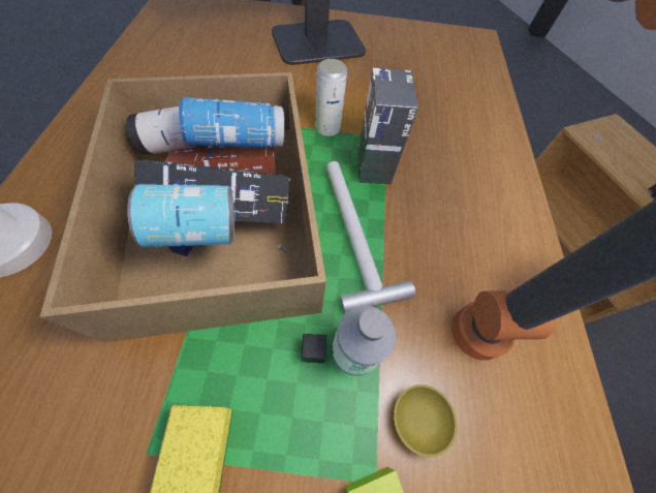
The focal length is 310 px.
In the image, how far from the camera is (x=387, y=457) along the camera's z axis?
388 millimetres

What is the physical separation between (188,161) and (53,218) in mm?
248

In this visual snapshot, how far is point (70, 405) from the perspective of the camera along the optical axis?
1.294 ft

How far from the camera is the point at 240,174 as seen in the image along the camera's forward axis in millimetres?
440

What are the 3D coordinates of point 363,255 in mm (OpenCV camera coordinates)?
(55, 15, 492)

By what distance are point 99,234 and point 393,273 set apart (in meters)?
0.430

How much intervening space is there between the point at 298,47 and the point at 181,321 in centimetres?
72.1

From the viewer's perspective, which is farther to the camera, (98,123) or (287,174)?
(287,174)

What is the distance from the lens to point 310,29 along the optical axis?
0.795m

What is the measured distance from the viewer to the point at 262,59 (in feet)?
2.537

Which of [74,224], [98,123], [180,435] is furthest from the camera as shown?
[98,123]

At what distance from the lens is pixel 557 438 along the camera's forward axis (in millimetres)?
409

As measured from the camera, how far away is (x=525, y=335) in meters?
0.367

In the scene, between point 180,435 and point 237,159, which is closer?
point 180,435

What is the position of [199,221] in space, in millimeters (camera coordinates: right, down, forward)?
(-147, -28, 362)

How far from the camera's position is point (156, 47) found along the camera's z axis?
0.771 metres

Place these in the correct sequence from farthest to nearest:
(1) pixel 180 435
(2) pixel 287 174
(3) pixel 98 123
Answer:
(2) pixel 287 174 → (3) pixel 98 123 → (1) pixel 180 435

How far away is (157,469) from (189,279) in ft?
0.779

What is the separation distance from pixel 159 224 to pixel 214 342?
0.183m

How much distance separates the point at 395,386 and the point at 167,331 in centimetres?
31.9

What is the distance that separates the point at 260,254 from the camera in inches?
19.94

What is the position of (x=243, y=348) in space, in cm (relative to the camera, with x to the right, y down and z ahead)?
(-11.8, 14.2, 43.7)
